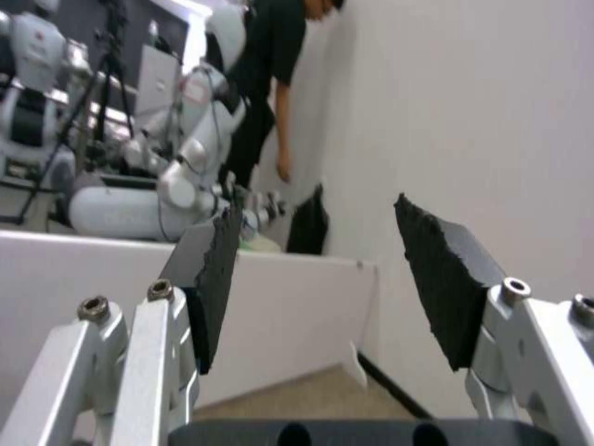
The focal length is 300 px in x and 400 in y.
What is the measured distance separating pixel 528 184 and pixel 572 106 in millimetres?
224

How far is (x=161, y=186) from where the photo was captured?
1.058 m

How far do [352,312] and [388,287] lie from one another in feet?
0.678

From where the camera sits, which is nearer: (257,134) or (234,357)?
(234,357)

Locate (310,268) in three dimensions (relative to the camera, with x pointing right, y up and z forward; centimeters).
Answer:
(4.9, -13.2, 115.1)

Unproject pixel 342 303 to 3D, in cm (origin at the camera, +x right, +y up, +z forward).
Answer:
(20.0, -27.0, 133.5)

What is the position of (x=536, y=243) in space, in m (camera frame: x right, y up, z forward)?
(0.852, -0.057, 1.058)

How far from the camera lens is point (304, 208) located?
71.85 inches

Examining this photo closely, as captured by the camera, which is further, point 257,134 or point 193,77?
point 257,134

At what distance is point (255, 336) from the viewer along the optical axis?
1.035m

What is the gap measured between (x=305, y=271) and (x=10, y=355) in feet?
2.662

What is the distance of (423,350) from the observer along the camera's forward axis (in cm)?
130.1

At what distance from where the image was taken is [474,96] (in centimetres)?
125.0

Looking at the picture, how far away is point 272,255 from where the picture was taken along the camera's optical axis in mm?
1023

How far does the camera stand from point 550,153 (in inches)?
41.37

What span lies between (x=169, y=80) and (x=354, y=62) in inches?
67.36

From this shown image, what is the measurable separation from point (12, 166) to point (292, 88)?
184.3cm

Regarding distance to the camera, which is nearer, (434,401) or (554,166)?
(554,166)

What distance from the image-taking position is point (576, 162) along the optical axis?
1000 millimetres

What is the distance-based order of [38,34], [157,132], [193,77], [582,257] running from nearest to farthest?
[582,257]
[193,77]
[157,132]
[38,34]

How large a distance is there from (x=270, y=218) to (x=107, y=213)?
64.1 cm

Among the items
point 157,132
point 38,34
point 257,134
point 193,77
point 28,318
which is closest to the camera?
point 28,318

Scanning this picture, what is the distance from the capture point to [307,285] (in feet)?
3.798
